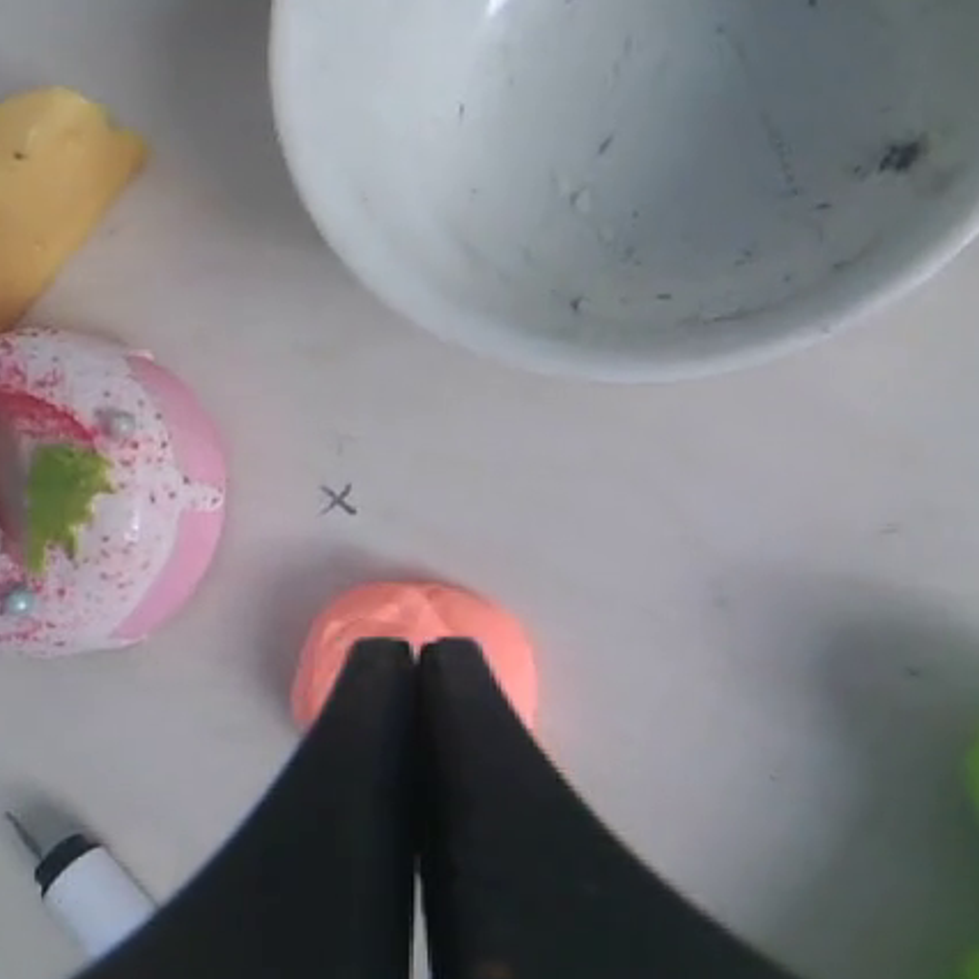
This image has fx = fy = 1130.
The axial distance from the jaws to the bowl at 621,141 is 12.5 centimeters.
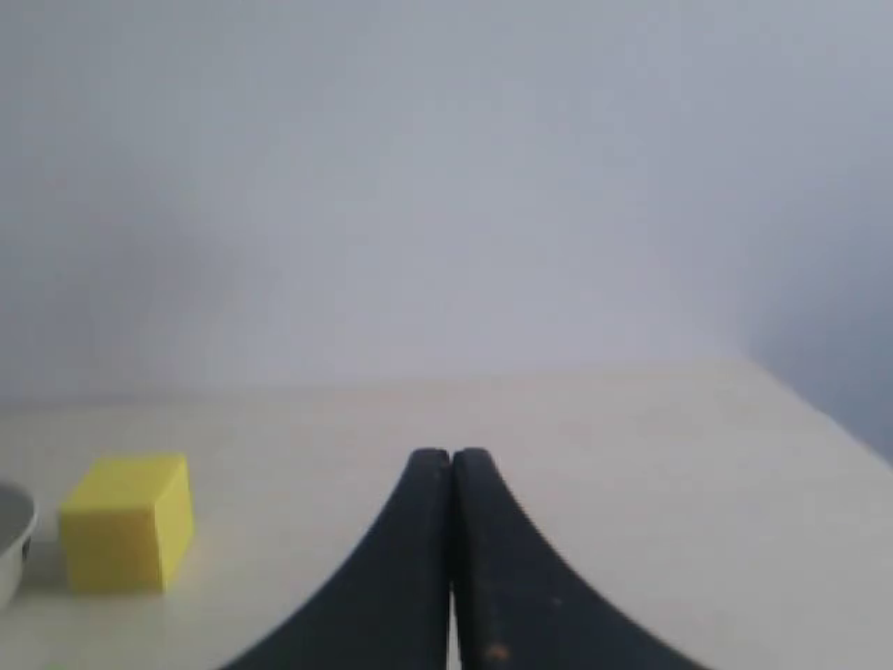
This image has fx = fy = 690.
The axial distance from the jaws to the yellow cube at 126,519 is 24.2 centimeters.
